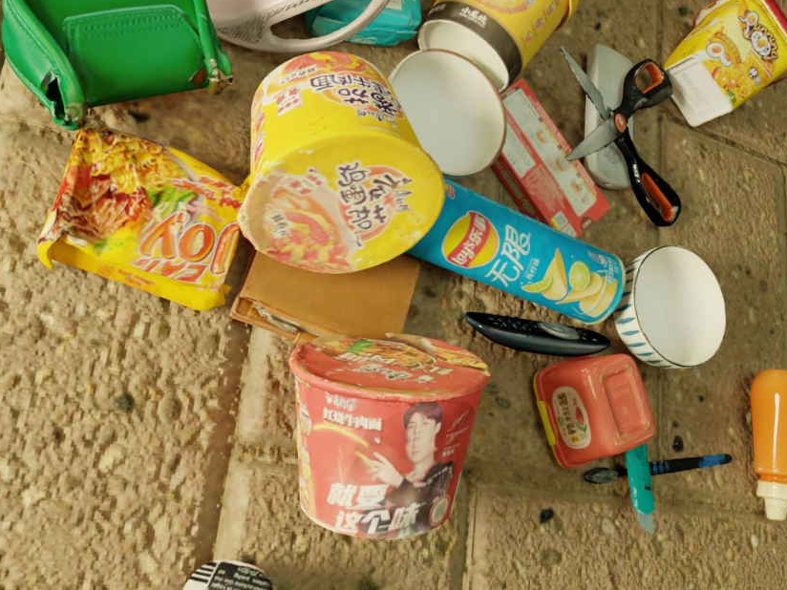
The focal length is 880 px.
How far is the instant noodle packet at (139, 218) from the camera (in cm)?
61.4
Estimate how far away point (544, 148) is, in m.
0.812
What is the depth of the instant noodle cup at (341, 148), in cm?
63.4
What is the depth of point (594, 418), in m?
0.719
